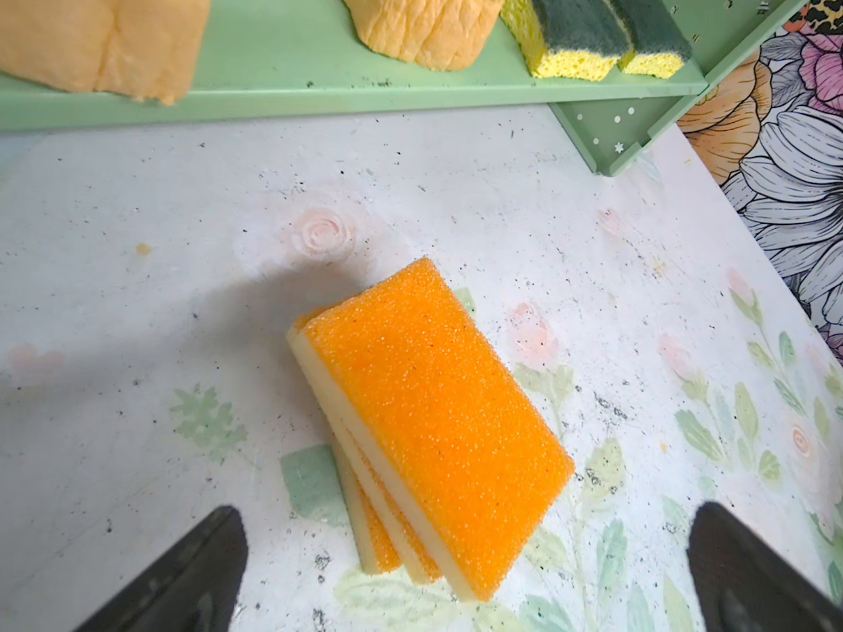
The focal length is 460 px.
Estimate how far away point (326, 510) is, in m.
0.208
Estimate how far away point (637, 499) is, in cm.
30.5
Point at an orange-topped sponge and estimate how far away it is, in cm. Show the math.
Position in the image: (412, 380)
Endpoints: (350, 299), (525, 544)
Apparent size = √((525 − 350)² + (544 − 299)²) = 301 px
Real size ≈ 11.5 cm
Depth = focal length × real size / apparent size = 460 × 11.5 / 301 = 17.6 cm
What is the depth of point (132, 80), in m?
0.106
